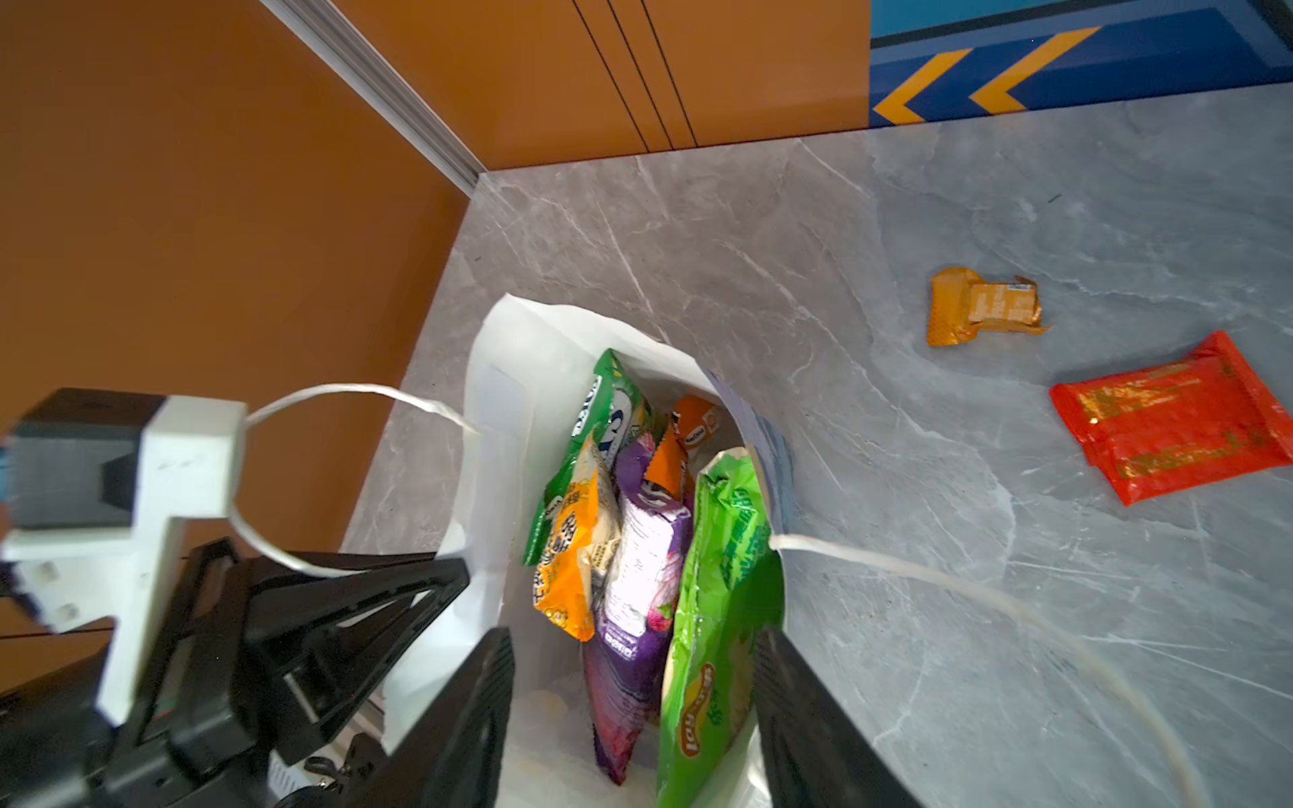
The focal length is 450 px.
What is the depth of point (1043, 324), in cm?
36.2
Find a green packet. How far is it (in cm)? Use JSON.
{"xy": [734, 587], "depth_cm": 21.7}
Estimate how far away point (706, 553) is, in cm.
21.6
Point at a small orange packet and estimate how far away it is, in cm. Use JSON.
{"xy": [972, 307], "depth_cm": 37.1}
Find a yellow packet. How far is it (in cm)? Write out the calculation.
Position in the image: (572, 567)
Opposite edges: (552, 528), (617, 545)
Span in the image = sqrt((617 - 552)^2 + (545 - 528)^2) = 67 px
Real span: about 3.4 cm
Distance = focal length * real span / span in the image = 450 * 3.4 / 67 = 22.8 cm
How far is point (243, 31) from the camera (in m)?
0.520
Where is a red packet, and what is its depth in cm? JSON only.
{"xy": [1165, 408], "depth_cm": 30.2}
